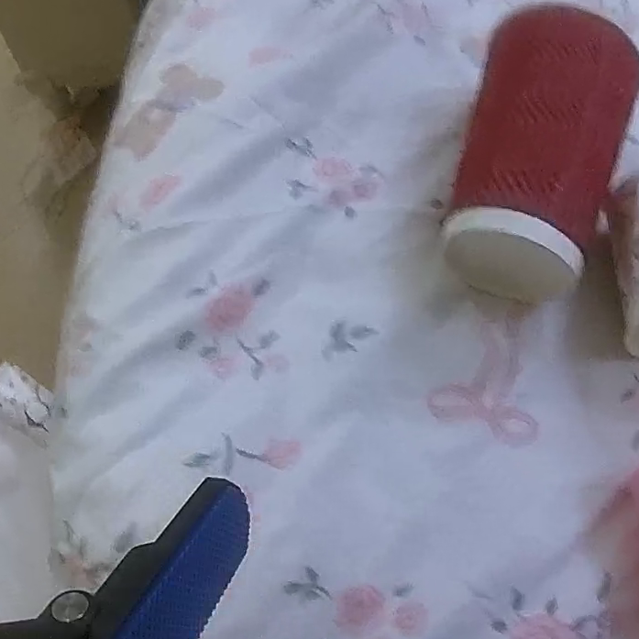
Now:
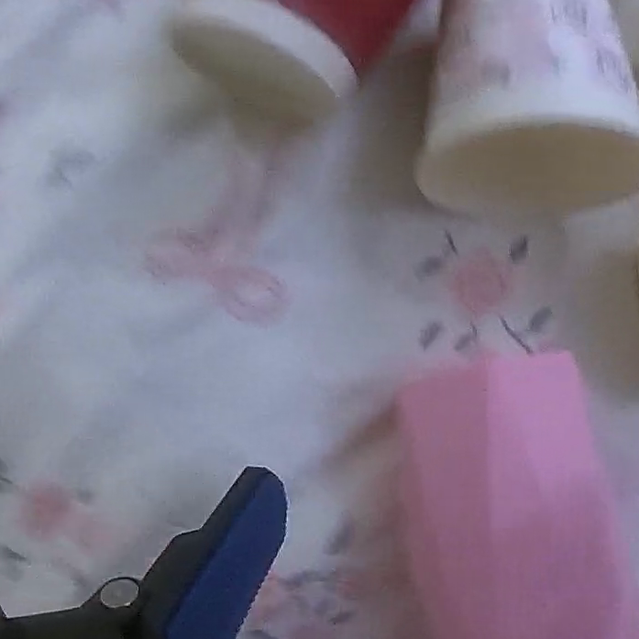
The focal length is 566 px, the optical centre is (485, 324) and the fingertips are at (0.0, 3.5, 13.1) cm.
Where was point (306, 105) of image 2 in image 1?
[543, 293]
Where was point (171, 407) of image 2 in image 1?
[469, 513]
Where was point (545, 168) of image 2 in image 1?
out of view
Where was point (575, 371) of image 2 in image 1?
out of view
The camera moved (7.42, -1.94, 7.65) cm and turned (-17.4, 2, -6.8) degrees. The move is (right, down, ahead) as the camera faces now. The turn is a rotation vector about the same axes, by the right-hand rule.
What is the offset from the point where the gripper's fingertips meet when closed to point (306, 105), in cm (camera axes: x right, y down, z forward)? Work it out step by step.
Match in image 1: (543, 293)
Lens distortion: too large to triangulate
Depth ≈ 15.0 cm
Right of the camera ≈ -5.2 cm
Down from the camera ≈ -6.4 cm
From the fingertips = (right, down, depth) - fingertips = (-5.2, -6.4, 15.0) - (0.0, 3.5, 13.1) = (-5.2, -9.9, 1.9) cm
Between the fingers? no
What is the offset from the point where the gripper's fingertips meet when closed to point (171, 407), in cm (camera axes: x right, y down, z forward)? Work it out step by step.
Match in image 1: (469, 513)
Lens distortion: too large to triangulate
Depth ≈ 14.8 cm
Right of the camera ≈ -9.3 cm
Down from the camera ≈ 2.5 cm
From the fingertips = (right, down, depth) - fingertips = (-9.3, 2.5, 14.8) - (0.0, 3.5, 13.1) = (-9.3, -1.0, 1.7) cm
Between the fingers? no
